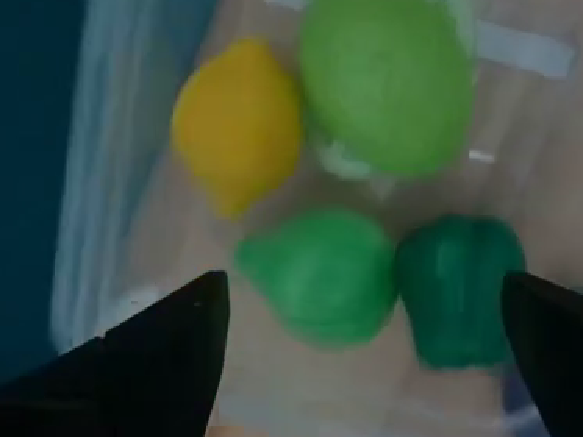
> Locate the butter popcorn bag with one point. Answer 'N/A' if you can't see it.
N/A
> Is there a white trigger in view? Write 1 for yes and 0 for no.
0
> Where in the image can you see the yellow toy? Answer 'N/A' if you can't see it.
x=236, y=122
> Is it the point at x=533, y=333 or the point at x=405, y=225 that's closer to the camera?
The point at x=533, y=333
